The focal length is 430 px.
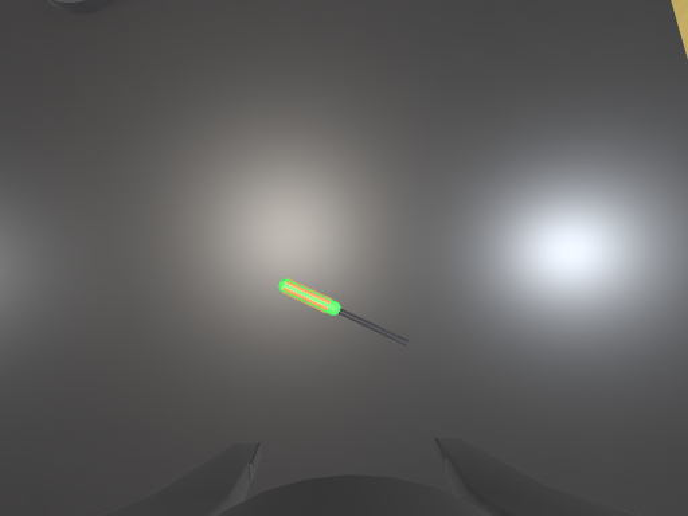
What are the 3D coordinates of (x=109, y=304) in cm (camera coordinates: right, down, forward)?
(-20.9, 4.1, 38.2)

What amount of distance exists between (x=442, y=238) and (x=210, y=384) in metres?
0.243

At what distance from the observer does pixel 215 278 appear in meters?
0.382

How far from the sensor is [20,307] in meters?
0.383

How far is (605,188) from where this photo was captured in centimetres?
38.0

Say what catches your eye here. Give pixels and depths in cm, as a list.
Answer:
- screwdriver (331, 307): 36.8 cm

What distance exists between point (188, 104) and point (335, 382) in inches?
11.02

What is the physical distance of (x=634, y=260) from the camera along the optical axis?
1.244 feet

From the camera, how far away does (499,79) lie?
0.382 m

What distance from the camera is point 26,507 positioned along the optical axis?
1.248ft

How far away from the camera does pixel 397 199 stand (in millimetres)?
382

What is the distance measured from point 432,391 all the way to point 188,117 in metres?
0.326

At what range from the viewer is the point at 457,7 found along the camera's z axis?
0.384 metres

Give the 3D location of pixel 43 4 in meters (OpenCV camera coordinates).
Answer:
(-0.270, -0.228, 0.387)

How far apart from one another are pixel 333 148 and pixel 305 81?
0.065m
